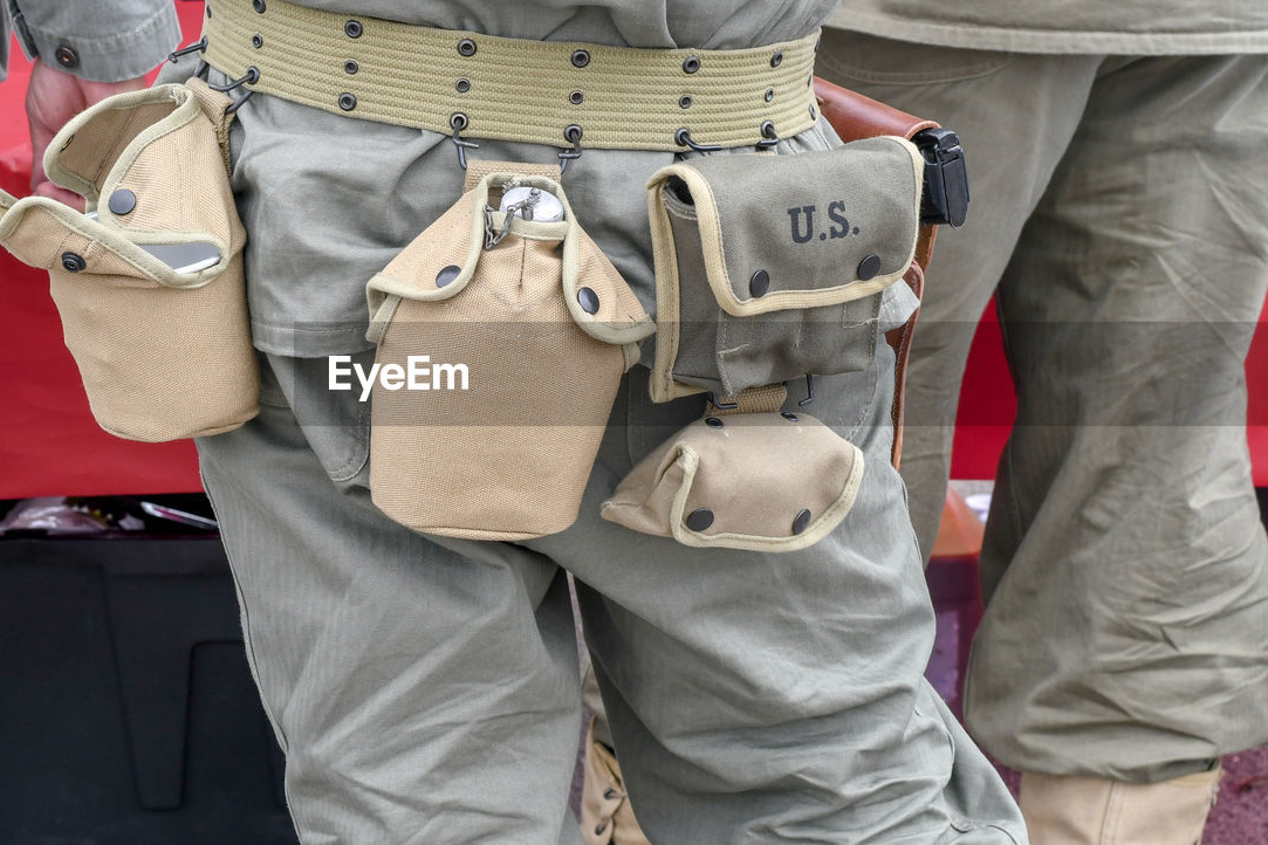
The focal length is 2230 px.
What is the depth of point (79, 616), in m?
1.75
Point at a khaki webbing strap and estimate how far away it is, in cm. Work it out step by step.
Pixel: (508, 77)
Edges: (207, 46), (814, 109)
Apparent size = √((814 - 207)² + (109 - 46)²) = 610 px
Actual size ≈ 33.0 cm
Distance from the camera = focal length · actual size / apparent size = 2230 · 33.0 / 610 = 120.6 cm
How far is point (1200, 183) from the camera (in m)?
1.62
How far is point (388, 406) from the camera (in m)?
1.19
